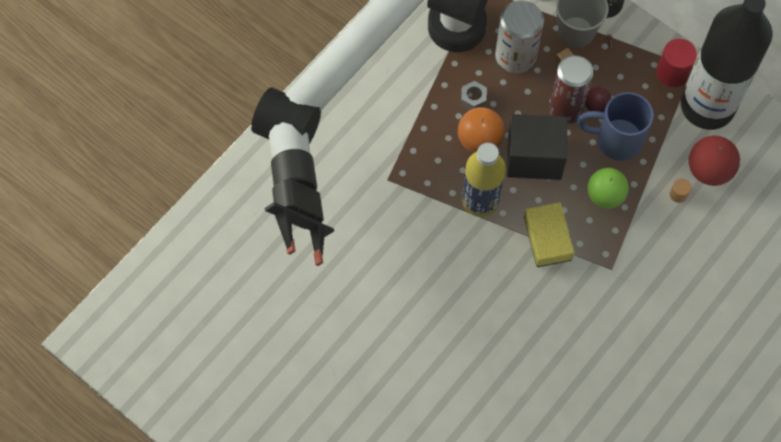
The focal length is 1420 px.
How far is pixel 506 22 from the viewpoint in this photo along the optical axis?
215.7 centimetres

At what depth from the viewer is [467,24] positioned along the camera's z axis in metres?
2.236

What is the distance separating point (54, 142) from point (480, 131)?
127.1 cm

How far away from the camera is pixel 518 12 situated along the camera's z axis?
2.164m

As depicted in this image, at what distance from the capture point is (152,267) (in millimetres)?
2141

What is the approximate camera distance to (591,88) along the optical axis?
221.4cm

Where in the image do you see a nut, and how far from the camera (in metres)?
(476,89), 2.239 metres

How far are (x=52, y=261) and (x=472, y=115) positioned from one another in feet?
3.910

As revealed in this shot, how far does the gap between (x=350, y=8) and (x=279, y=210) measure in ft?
4.469

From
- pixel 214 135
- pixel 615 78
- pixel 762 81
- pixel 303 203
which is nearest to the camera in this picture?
pixel 303 203

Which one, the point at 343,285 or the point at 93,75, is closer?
the point at 343,285

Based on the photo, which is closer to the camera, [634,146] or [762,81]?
[634,146]

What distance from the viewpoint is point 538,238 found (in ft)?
6.961

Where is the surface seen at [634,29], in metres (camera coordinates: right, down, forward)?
(0.395, -0.311, 2.295)

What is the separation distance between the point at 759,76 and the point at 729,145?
30.45 inches

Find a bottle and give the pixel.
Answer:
(727, 64)

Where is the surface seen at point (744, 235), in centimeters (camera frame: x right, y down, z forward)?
(54.0, 2.2, 215.9)

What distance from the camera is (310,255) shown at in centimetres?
214.8

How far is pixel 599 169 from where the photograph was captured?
2198mm
